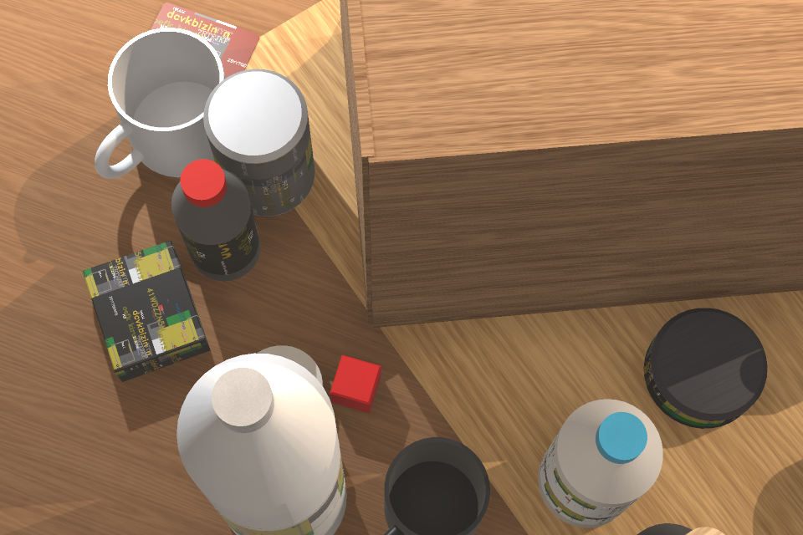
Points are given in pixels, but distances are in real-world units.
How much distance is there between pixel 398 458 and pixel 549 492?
11.4cm

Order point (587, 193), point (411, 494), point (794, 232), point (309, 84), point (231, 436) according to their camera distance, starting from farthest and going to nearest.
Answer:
1. point (309, 84)
2. point (411, 494)
3. point (794, 232)
4. point (587, 193)
5. point (231, 436)

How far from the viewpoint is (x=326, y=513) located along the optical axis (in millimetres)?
826

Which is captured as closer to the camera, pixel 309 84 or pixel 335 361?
pixel 335 361

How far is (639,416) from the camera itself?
32.88 inches

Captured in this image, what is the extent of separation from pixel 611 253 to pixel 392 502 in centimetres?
24.1

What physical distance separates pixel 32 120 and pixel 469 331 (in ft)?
1.273

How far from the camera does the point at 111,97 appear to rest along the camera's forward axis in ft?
3.094

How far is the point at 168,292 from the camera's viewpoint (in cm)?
95.4

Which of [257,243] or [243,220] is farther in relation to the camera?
[257,243]

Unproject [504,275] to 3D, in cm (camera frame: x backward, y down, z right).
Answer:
(-88.7, 0.5, 7.1)

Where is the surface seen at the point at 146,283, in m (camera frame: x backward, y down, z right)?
(-0.956, 0.012, -0.189)

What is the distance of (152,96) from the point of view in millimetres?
1033

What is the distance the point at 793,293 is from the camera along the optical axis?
99.0 centimetres

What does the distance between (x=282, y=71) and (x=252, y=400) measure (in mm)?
465

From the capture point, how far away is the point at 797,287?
984 millimetres

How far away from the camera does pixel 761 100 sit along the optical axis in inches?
27.59
